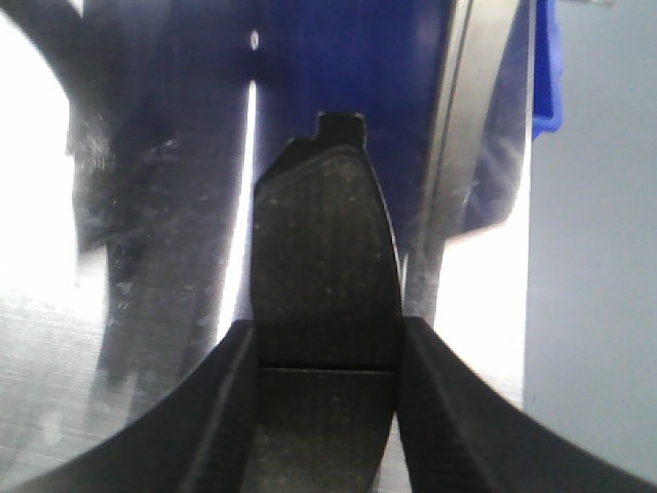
From where this photo was taken, how far away is the point at x=274, y=361? Answer in centimeters. A rough figure will do. Just the number.
11
Need depth of the point at x=48, y=478 from the camera. Answer in centimeters. A rough figure will do. Just the number.
7
What's the camera-distance offset of the point at x=146, y=46 beyond the point at x=243, y=186? Answer in centimeters. A rough figure will do. Just the number.
6
Tell me how far into the scene the point at x=520, y=168 sits, measured from the camera. Answer in centimeters. A rough figure will do. Just the number.
38
Depth comparison between the point at x=404, y=263 and the point at x=650, y=281: which is farther?
point at x=650, y=281
Quick check: how far is the point at x=650, y=281 from the point at x=243, y=186? Answer in centimeters. A rough figure will do. Just the number.
113
